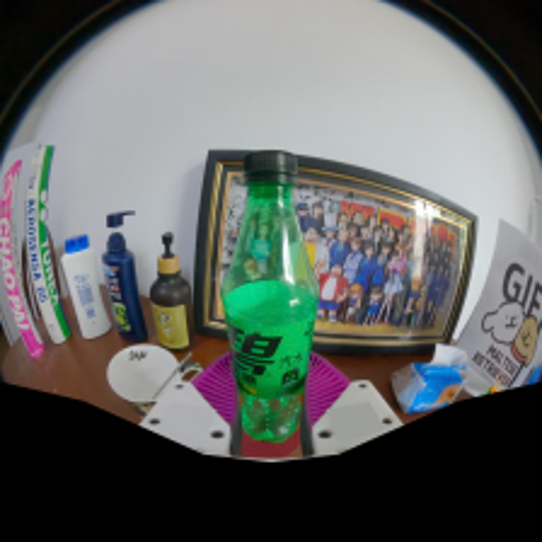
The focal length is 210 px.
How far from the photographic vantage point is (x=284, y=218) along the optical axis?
0.09m

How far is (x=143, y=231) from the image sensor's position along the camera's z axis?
1.440 feet

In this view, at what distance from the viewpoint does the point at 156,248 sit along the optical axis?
0.45m

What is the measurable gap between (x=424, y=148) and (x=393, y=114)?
0.11 meters

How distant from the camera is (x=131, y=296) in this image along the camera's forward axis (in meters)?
0.31

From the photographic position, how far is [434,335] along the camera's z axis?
380 millimetres

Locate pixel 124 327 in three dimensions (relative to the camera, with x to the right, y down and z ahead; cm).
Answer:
(-27.5, 10.8, 31.5)

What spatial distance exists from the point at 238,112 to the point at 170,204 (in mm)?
249

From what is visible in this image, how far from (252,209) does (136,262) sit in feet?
1.66

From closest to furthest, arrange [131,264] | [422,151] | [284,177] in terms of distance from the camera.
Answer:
[284,177] → [131,264] → [422,151]

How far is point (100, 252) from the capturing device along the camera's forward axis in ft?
1.52

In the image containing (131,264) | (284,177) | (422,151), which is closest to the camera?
(284,177)

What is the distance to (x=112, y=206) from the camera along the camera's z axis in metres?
0.42

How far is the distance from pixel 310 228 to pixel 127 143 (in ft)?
1.67

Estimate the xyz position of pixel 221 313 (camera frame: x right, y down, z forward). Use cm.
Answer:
(-9.6, 8.3, 39.6)

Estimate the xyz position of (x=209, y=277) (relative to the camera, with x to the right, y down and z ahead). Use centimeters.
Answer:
(-11.2, 1.2, 37.3)

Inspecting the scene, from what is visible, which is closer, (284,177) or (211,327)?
(284,177)

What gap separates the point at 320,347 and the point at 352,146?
405 millimetres

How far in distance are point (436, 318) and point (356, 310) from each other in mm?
232

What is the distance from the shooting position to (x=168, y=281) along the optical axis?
303mm

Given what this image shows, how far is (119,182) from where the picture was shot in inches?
15.83

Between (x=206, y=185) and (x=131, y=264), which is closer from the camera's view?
(x=131, y=264)
